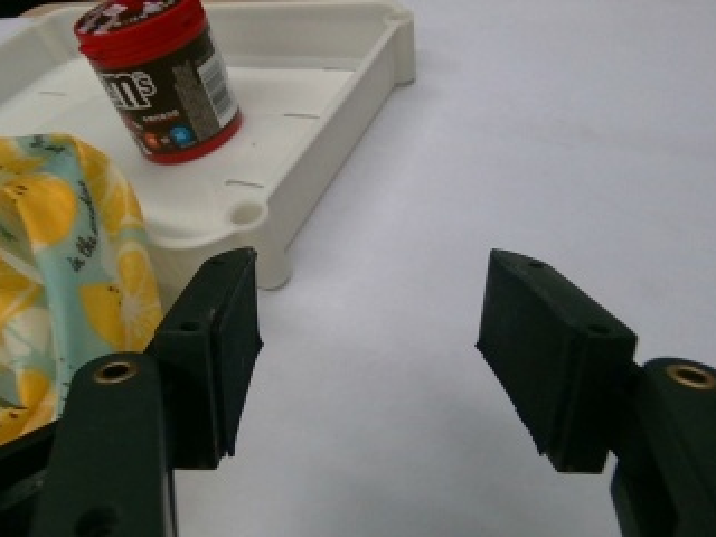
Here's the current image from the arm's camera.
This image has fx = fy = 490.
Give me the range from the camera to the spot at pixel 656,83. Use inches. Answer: Approx. 9.9 inches.
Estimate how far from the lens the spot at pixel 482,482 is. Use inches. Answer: Approx. 5.6 inches.
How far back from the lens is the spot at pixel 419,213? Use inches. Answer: Approx. 8.5 inches.
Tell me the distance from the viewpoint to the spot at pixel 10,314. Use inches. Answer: Approx. 5.1 inches.
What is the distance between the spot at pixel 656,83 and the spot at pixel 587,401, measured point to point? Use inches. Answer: Approx. 9.4 inches.
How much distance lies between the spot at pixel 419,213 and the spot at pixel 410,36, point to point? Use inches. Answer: Approx. 4.5 inches.
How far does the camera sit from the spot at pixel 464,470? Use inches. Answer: Approx. 5.7 inches.
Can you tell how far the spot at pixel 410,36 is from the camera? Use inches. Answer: Approx. 10.5 inches.
